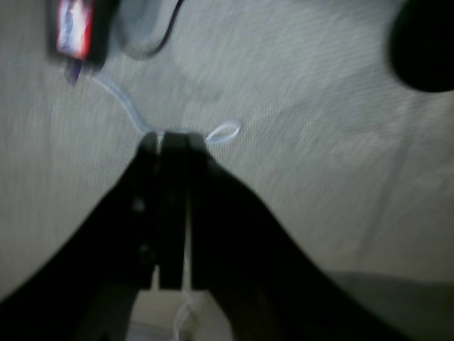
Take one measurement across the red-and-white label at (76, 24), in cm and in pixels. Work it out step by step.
Physical size ≈ 5.3 cm
Edge pixels: (58, 23), (91, 25)
Apparent size = sqrt((91 - 58)^2 + (25 - 23)^2) = 33 px
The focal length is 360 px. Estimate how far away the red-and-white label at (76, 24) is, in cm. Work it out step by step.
Depth = focal length * physical size / apparent size = 360 * 5.3 / 33 = 57.8 cm
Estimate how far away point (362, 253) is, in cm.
97.6
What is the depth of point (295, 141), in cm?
74.0
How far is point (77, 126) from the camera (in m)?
0.767
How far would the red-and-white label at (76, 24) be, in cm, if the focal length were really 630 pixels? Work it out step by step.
Depth = focal length * physical size / apparent size = 630 * 5.3 / 33 = 101.2 cm
